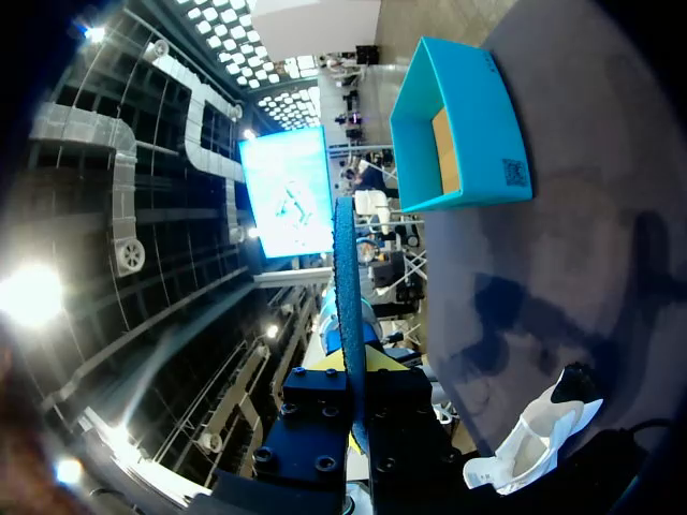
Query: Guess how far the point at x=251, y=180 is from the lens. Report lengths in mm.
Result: It's 1474 millimetres away.
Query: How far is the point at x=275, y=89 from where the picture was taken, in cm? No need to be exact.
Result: It's roughly 537 centimetres from the lens.
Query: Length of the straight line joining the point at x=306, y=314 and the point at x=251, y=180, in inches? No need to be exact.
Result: Around 226 inches, point to point.
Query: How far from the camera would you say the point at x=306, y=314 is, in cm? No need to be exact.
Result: 672 centimetres from the camera.
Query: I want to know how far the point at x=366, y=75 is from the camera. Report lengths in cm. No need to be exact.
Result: It's roughly 444 centimetres from the lens.
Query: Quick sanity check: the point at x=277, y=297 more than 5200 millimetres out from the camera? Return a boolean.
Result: true
